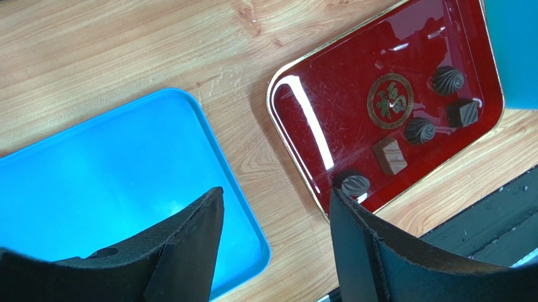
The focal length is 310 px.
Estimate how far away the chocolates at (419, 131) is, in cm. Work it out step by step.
True size ≈ 2.6 cm
Edge pixels: (414, 119), (424, 142)
Size in the image = √((424 - 414)² + (142 - 119)²) = 25 px
Distance from the camera = focal length × true size / size in the image = 310 × 2.6 / 25 = 32.2 cm
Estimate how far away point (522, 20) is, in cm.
29.9
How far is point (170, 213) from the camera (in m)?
0.26
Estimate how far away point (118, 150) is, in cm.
24.2
